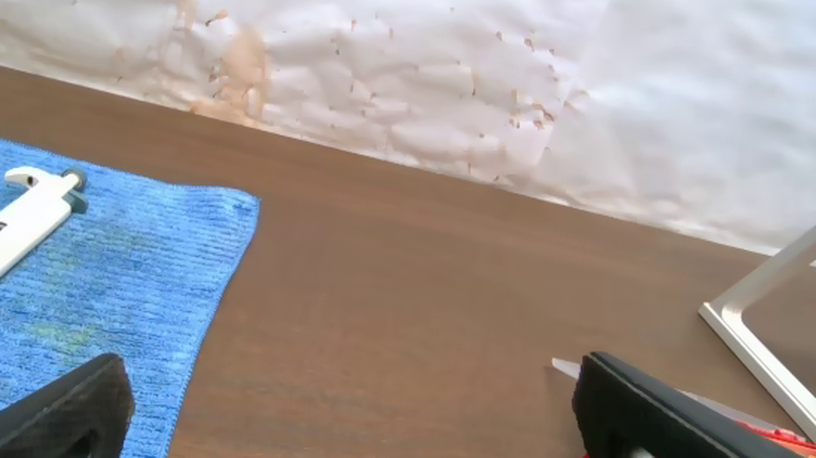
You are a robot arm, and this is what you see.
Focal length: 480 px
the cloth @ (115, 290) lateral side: left
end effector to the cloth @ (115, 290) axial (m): 0.179
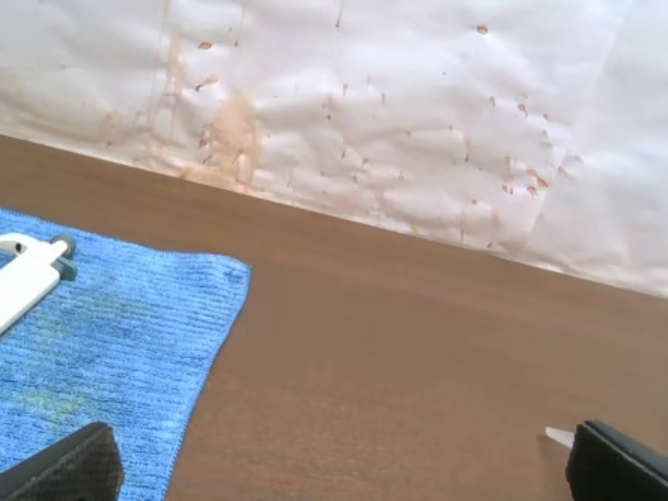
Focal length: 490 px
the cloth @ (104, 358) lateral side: left
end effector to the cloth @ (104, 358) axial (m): 0.179
